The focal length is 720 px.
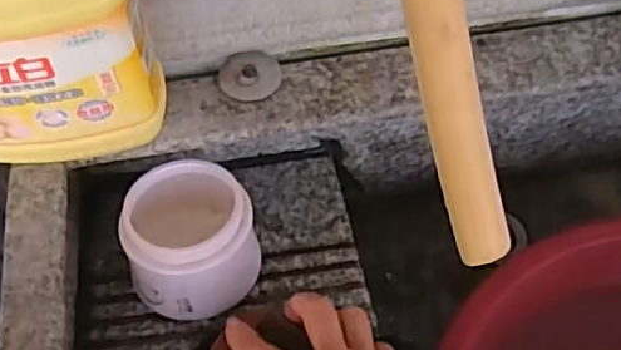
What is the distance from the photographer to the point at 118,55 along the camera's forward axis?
1.343 feet

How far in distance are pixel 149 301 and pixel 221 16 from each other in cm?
21.3

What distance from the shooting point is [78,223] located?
1.912 feet

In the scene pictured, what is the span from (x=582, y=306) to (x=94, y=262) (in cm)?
39.8

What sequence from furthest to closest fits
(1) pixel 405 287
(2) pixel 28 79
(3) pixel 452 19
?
(1) pixel 405 287 → (2) pixel 28 79 → (3) pixel 452 19

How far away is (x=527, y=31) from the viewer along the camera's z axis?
1.862ft

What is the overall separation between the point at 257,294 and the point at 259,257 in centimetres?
2.7

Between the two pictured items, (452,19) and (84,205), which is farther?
(84,205)

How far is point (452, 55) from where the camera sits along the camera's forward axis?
270 mm

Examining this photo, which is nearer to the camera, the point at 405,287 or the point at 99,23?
the point at 99,23

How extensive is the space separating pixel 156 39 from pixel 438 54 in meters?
0.289

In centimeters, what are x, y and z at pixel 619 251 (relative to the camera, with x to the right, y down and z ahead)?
(22.6, 5.6, 55.6)

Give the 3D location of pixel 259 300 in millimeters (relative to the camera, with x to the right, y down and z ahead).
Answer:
(-40, 95, 546)

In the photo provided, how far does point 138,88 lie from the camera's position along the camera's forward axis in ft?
1.449

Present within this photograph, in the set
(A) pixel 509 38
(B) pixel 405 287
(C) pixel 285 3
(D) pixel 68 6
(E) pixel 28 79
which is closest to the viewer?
(D) pixel 68 6

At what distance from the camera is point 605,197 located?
725 millimetres

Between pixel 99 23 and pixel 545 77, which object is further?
pixel 545 77

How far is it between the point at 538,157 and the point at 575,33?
16.6 cm

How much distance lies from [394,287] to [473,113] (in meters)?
0.413

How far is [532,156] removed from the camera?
0.704 m

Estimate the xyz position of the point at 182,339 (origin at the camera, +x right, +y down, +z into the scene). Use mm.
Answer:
(-94, 120, 524)

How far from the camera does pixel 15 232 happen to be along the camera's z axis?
1.552 ft

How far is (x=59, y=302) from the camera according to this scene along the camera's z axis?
0.447m
